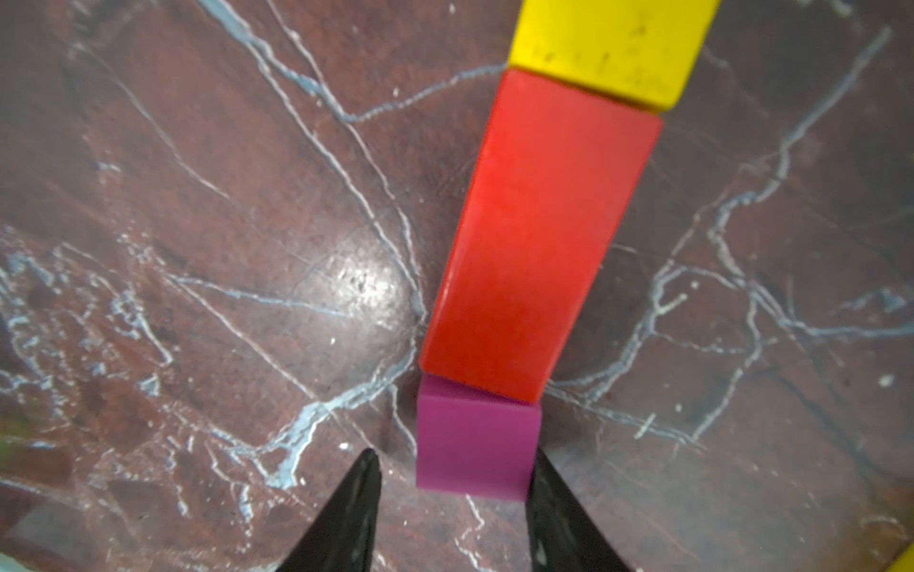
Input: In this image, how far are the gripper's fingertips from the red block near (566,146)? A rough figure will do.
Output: 8 centimetres
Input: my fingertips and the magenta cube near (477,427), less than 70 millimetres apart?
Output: Yep
